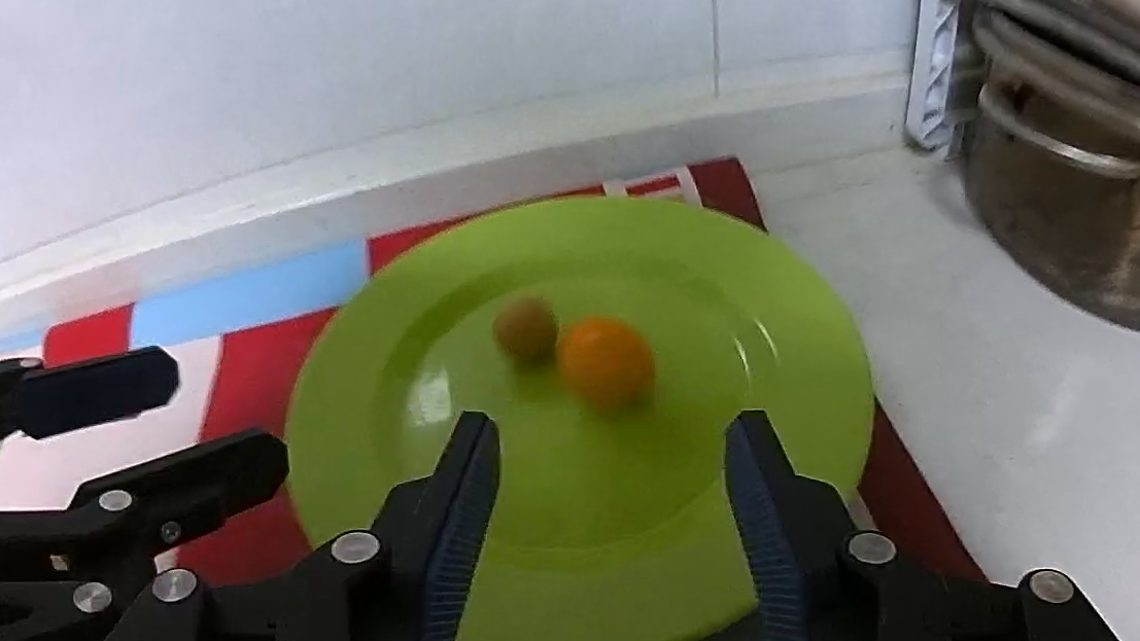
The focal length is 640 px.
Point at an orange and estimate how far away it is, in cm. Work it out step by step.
Pixel: (605, 358)
Edges: (557, 364), (653, 364)
Apparent span = 653 - 557 = 96 px
Real span ~ 3.5 cm
Distance = focal length * real span / apparent span = 640 * 3.5 / 96 = 23.3 cm
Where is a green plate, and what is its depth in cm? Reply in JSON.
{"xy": [611, 554], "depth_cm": 18.4}
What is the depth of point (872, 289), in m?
0.277
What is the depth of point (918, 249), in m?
0.295
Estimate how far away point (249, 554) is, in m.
0.193
